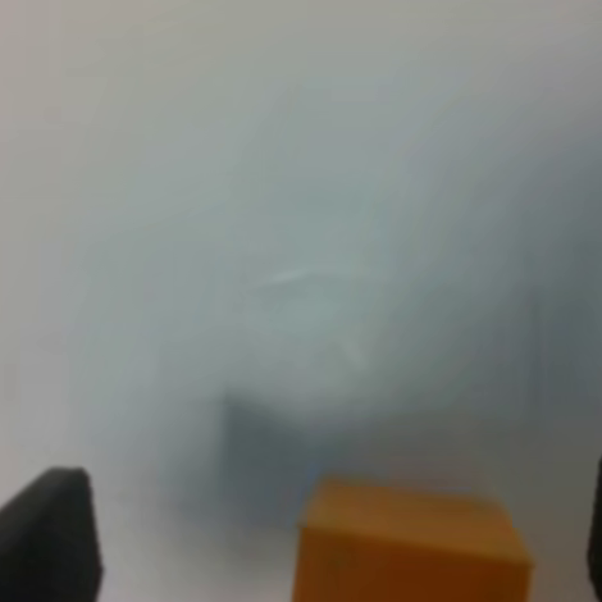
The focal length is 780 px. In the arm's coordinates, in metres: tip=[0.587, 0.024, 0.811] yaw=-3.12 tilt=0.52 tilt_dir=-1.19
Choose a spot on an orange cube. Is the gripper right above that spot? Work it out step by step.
Orange cube: pixel (379, 548)
Spot straight below the gripper: (360, 459)
Error right in the image: about 0.007 m
Error up in the image: about -0.011 m
Image right, in the arm's axes = (cos(yaw), sin(yaw)) = (cos(-3.12), sin(-3.12)) = (-1.000, -0.022)
Image up, in the arm's axes = (-sin(yaw), cos(yaw)) = (0.022, -1.000)
Move = error right * image right + error up * image up = 0.007 * (-1.000, -0.022) + (-0.011) * (0.022, -1.000) = (-0.007, 0.011) m
Goal = tip + move = (0.587, 0.024) + (-0.007, 0.011) = (0.580, 0.035) m
Length of the move = sqrt((-0.007)^2 + 0.011^2) = 0.013 m
Lined up (within 0.02 m)? 0.013 < 0.02, so yes
